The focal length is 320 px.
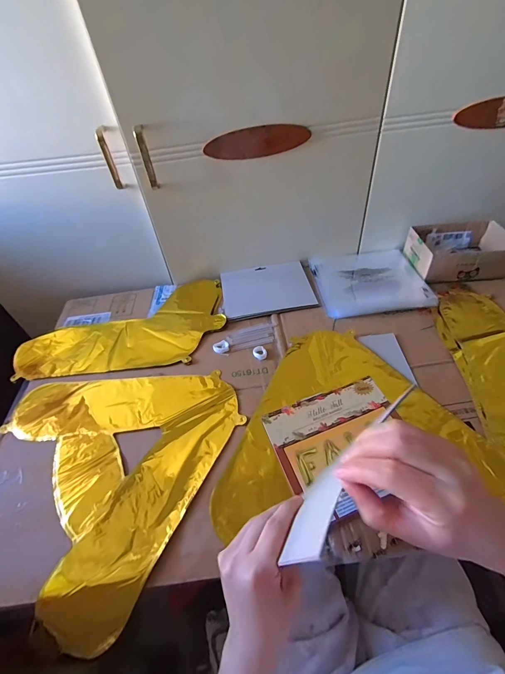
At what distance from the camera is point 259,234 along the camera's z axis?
0.698 metres

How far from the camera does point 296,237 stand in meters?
0.703

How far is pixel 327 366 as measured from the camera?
1.823 feet

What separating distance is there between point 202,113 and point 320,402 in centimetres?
53.3

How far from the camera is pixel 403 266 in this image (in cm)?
75.0

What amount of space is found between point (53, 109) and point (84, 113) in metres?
0.071

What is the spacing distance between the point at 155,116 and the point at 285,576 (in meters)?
0.657

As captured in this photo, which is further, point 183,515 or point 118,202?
point 118,202

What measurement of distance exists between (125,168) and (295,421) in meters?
0.562

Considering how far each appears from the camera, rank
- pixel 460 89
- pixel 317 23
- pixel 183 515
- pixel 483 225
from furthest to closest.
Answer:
pixel 460 89 → pixel 483 225 → pixel 317 23 → pixel 183 515

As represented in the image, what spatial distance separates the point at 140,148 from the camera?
0.546m

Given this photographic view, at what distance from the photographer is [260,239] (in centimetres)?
70.8

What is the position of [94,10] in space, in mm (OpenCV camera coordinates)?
(-218, -452, 437)

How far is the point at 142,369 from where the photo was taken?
0.590 meters

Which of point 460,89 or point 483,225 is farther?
point 460,89

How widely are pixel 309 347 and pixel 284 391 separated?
104 mm

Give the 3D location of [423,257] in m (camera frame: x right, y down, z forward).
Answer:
(0.372, -0.173, 0.686)

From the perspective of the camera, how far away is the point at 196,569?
374 mm

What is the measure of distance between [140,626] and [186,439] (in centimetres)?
79.9

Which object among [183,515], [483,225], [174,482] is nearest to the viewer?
[183,515]

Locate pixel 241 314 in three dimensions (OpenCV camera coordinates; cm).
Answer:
(-2.4, -4.8, 66.4)

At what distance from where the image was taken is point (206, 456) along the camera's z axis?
471 mm
